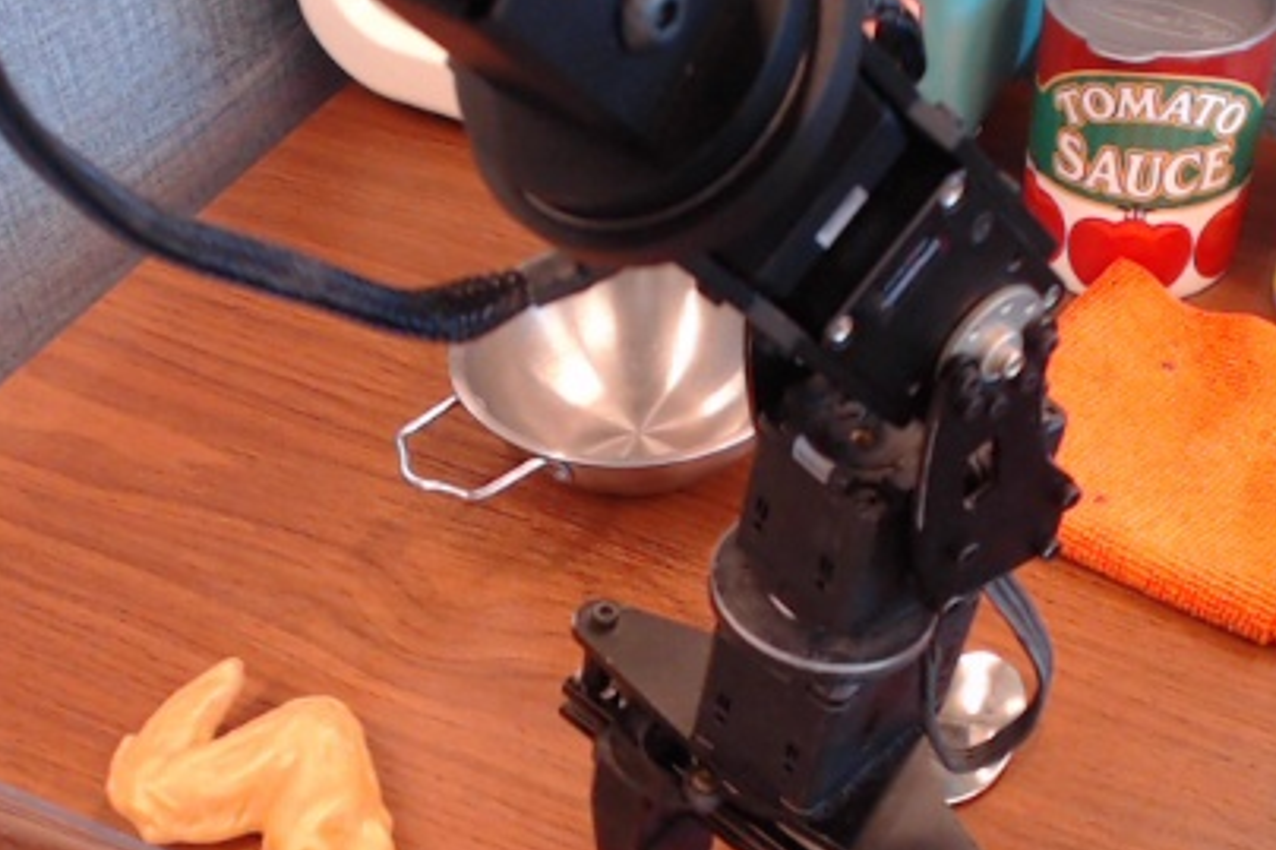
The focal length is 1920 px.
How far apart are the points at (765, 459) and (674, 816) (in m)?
0.10
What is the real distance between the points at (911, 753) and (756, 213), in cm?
17.4
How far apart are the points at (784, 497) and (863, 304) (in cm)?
6.6
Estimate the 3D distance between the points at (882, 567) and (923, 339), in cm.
5.4
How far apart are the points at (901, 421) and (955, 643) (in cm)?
9.0
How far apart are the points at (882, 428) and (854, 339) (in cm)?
5.6
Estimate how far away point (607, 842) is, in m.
0.39
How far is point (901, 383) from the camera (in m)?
0.27
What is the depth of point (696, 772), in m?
0.38
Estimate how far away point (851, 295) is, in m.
0.25
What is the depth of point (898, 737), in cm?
36.4
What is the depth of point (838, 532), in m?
0.30
